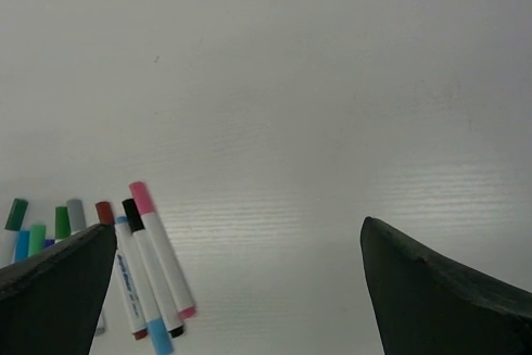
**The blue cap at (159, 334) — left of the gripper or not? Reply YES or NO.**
YES

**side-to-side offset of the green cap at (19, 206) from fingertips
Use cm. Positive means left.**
+21.6

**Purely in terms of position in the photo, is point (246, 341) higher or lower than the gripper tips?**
lower

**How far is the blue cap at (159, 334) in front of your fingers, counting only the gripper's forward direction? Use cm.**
4.3

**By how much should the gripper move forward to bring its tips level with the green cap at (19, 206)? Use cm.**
15.7

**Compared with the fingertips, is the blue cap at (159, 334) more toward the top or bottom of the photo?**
bottom

